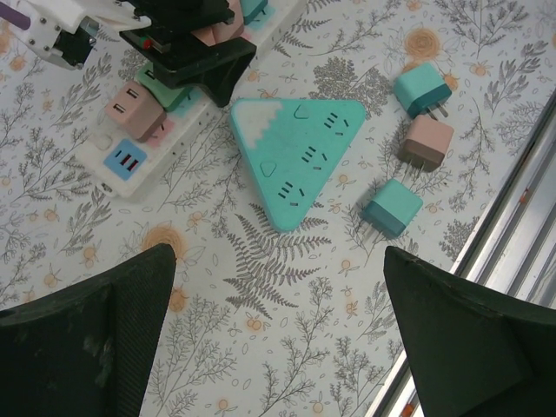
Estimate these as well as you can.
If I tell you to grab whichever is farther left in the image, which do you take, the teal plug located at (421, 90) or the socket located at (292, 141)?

the socket

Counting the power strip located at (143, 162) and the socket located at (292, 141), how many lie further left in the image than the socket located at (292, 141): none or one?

one

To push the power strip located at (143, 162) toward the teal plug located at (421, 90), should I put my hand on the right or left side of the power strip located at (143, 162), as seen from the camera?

left

